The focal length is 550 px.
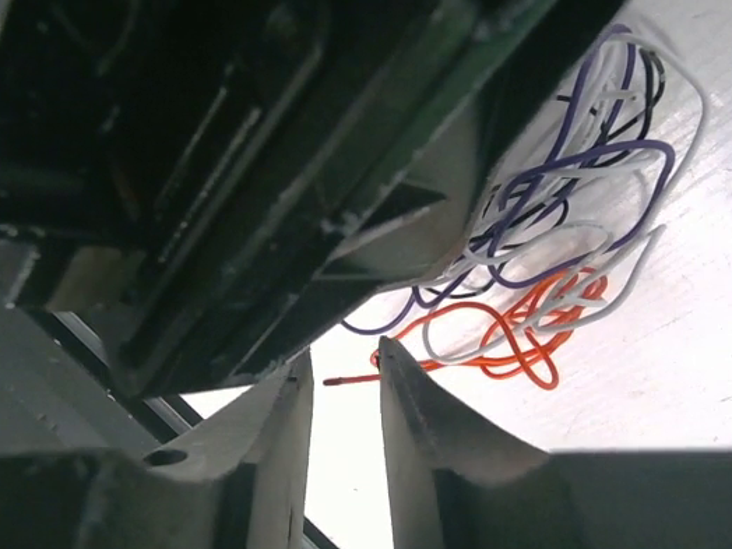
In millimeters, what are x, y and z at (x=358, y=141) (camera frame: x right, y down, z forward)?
(-1, -11, 44)

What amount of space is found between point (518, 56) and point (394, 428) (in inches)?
2.92

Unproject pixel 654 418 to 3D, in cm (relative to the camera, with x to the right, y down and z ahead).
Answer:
(10.0, 5.0, 19.0)

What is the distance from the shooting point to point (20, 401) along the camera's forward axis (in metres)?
0.31

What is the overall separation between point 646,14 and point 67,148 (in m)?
0.15

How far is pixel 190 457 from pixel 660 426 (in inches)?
6.90

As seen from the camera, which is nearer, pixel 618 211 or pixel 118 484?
pixel 118 484

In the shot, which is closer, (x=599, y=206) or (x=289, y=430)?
(x=289, y=430)

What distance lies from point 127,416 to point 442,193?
0.25 meters

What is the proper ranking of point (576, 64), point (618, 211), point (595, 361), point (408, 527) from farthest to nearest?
1. point (595, 361)
2. point (618, 211)
3. point (408, 527)
4. point (576, 64)

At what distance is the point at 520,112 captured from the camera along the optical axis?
0.258ft

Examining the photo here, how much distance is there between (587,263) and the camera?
0.569ft

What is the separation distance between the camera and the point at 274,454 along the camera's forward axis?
8.0 cm

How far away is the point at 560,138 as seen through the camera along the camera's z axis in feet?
0.43

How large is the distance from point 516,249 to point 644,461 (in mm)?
150

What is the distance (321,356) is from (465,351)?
0.198ft

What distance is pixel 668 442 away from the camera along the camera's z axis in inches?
7.55

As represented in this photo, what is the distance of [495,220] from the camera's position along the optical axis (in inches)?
5.51

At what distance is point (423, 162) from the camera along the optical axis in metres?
0.08

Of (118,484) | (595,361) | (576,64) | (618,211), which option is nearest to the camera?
(118,484)

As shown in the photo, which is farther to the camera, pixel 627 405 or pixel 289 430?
pixel 627 405

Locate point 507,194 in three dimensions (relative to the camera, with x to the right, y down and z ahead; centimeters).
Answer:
(3.5, -2.0, 13.6)

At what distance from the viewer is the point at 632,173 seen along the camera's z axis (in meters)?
0.16
